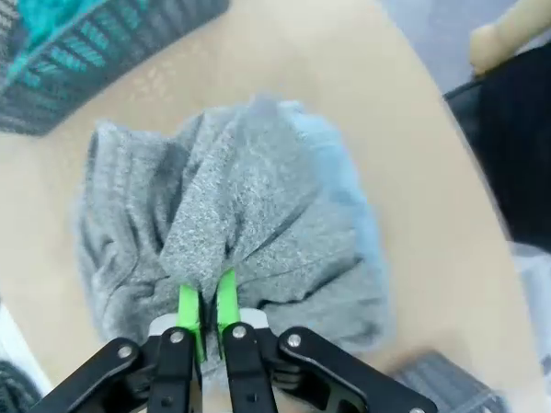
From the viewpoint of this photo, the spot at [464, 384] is 26.1 cm away.
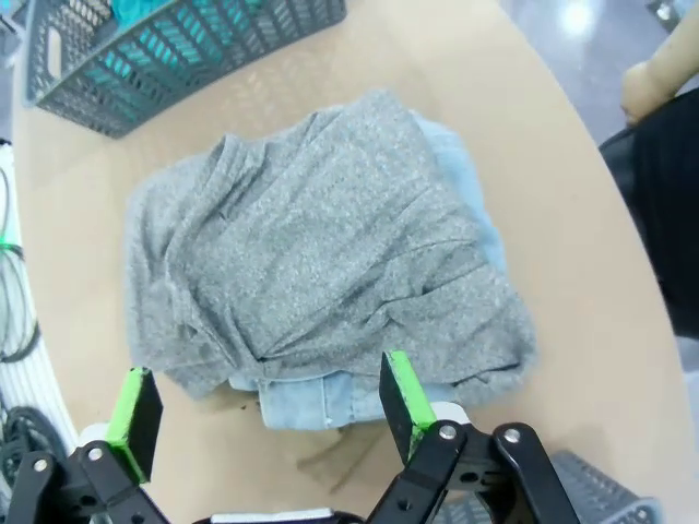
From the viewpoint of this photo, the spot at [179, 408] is 34.2 cm away.
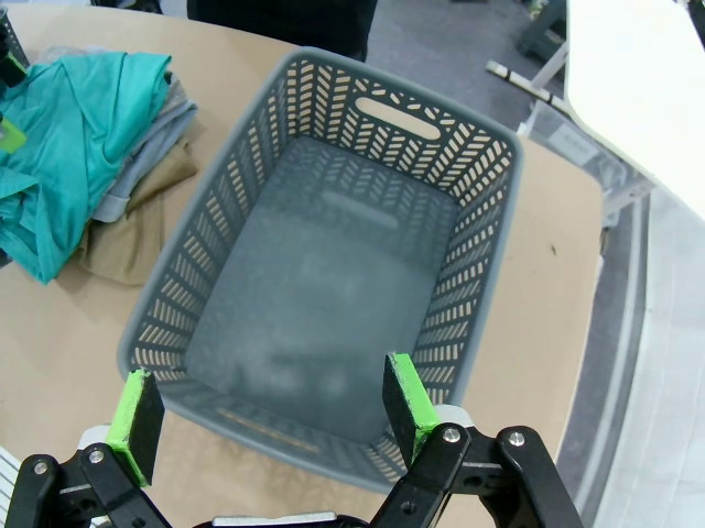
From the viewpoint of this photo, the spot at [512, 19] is 183.8 cm away.
